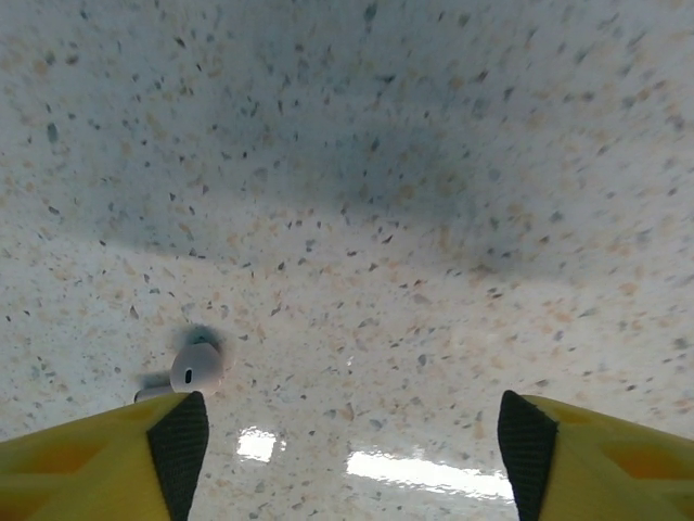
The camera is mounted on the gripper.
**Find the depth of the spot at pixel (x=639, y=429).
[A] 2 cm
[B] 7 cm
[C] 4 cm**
B

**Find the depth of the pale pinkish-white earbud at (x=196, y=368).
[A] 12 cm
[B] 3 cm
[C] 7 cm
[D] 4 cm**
A

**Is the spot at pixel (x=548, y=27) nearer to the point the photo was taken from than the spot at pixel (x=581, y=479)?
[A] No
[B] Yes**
A

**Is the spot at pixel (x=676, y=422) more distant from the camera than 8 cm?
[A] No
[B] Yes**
B

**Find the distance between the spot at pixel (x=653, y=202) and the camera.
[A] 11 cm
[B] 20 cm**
A

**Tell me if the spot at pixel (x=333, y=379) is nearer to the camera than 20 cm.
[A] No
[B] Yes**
B

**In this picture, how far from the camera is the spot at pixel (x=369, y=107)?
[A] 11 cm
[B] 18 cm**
A

